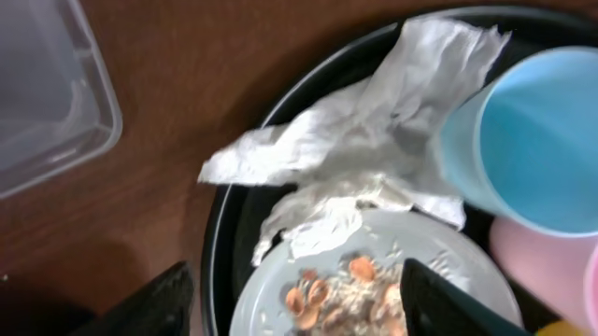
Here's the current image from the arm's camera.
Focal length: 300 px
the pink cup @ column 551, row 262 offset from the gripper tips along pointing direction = 40 mm
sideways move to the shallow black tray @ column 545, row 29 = right by 160 mm
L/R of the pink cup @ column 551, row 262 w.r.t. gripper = right
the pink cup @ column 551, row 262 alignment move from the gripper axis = right by 123 mm, down by 33 mm
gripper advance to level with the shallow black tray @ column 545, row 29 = 145 mm
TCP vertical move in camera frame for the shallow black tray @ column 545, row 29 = up
